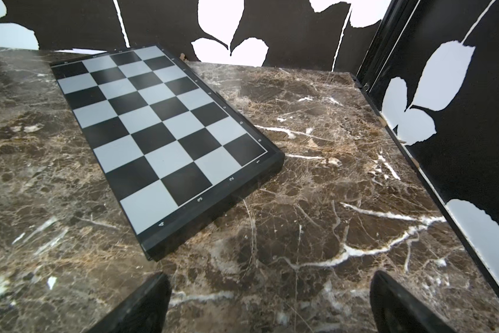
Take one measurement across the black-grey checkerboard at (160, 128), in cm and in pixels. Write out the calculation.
Actual size ≈ 13.9 cm
Edge pixels: (98, 161), (221, 97)
Size in pixels = √((221 − 98)² + (161 − 97)²) = 139 px
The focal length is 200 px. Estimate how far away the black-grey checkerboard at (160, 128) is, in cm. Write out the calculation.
Depth = focal length × actual size / size in pixels = 200 × 13.9 / 139 = 20.0 cm
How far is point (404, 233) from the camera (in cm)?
20.5
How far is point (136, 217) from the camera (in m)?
0.150
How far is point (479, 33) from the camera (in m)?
0.252
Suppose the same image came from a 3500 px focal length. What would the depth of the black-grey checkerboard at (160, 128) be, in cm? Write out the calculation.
Depth = focal length × actual size / size in pixels = 3500 × 13.9 / 139 = 350.0 cm
